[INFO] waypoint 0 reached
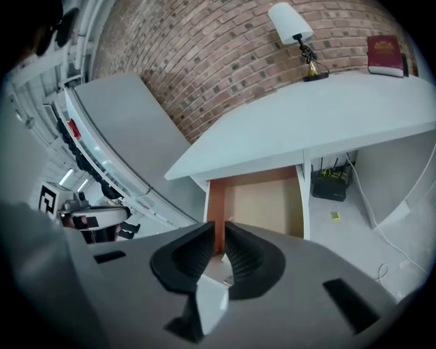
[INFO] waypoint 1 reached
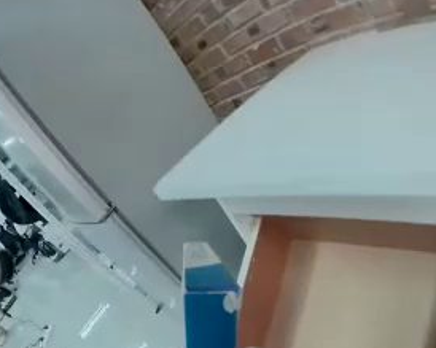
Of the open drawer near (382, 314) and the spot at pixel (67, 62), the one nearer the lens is the open drawer near (382, 314).
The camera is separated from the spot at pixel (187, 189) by 23.4 centimetres.
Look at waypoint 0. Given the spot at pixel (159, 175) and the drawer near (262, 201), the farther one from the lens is the spot at pixel (159, 175).
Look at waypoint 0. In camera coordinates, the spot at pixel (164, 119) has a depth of 68.0 centimetres.
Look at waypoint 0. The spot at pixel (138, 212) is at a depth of 240.1 centimetres.
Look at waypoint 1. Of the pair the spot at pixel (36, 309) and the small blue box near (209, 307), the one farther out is the spot at pixel (36, 309).
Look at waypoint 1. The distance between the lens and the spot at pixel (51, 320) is 178.0 centimetres.
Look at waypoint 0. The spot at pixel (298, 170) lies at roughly 19.9 centimetres from the camera.
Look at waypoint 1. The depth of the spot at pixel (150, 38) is 72.5 centimetres.
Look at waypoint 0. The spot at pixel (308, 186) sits 18.3 centimetres from the camera.
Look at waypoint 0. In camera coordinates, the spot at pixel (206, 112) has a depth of 68.6 centimetres.
